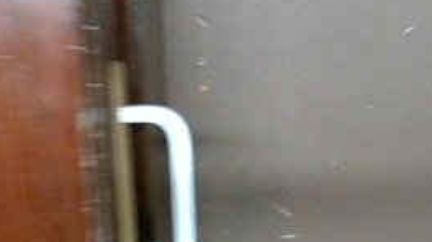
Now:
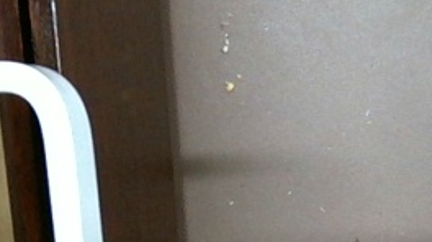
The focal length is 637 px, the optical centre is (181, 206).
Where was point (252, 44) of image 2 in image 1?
[219, 62]
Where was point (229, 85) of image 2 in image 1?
[202, 87]
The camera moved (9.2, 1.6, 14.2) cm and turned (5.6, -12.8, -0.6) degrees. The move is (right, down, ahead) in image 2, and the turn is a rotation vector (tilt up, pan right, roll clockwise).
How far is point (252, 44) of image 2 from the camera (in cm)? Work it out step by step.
Same point in image 1: (219, 62)
Lens distortion: small
Without the rotation = (219, 62) rotated by (-5.6, 12.8, 0.6) degrees = (366, 123)
Shift in x = 366 - 252 = 114 px
Pixels from centre = 366 - 181 = 185 px
Depth = (focal length * move right - pixels from centre * move ahead) / shift = (637 * 9.2 - 185 * 14.2) / 114 = (5860.4 - 2627) / 114 = 3233.4 / 114 = 28.4 cm
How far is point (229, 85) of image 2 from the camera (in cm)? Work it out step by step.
Same point in image 1: (202, 87)
Lens distortion: small
Without the rotation = (202, 87) rotated by (-5.6, 12.8, 0.6) degrees = (348, 149)
Shift in x = 348 - 229 = 119 px
Pixels from centre = 348 - 181 = 167 px
Depth = (focal length * move right - pixels from centre * move ahead) / shift = (637 * 9.2 - 167 * 14.2) / 119 = (5860.4 - 2371.4) / 119 = 3489 / 119 = 29.3 cm
